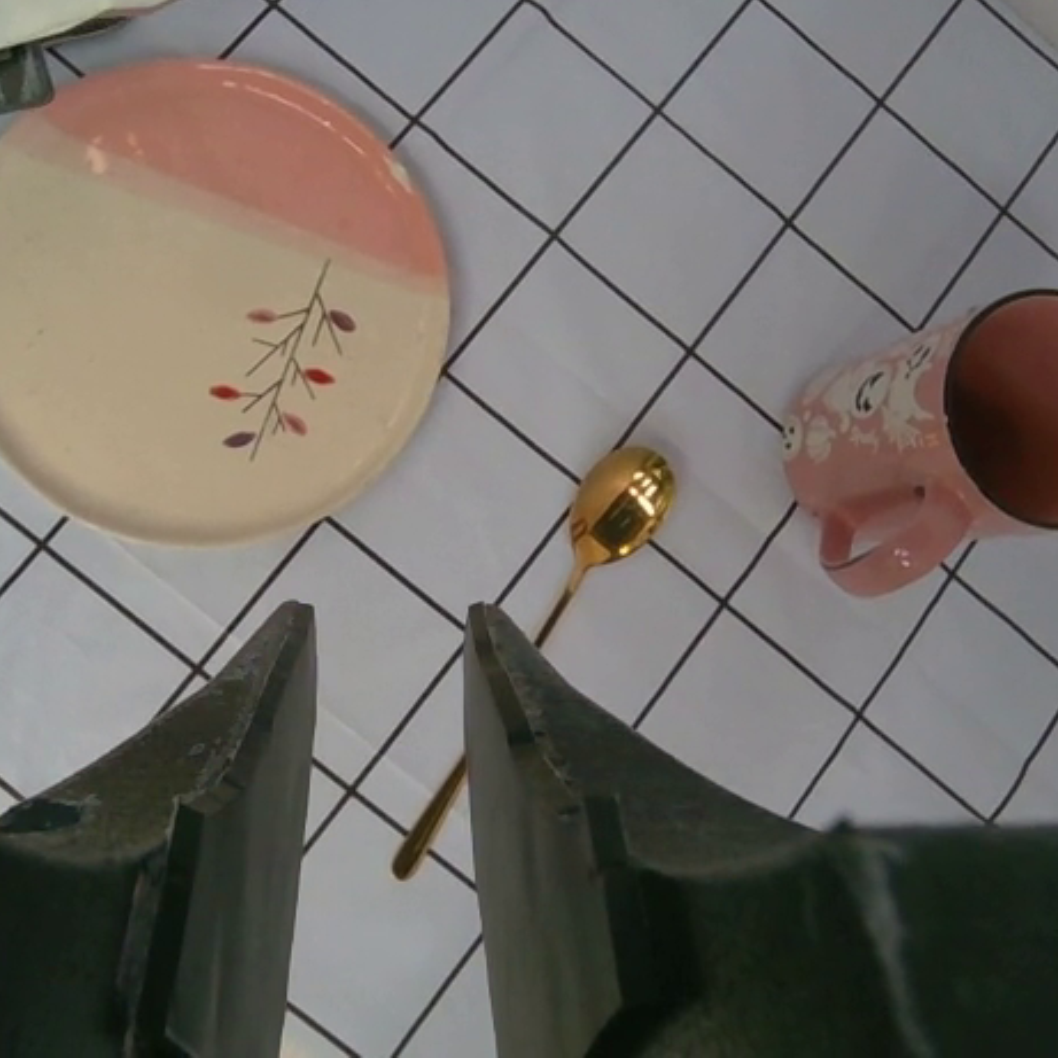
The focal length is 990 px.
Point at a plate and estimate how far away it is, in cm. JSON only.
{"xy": [193, 283], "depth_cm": 41.9}
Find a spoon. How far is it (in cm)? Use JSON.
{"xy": [625, 494], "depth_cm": 42.0}
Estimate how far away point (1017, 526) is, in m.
0.343
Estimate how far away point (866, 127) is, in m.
0.480
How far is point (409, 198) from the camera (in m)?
0.430
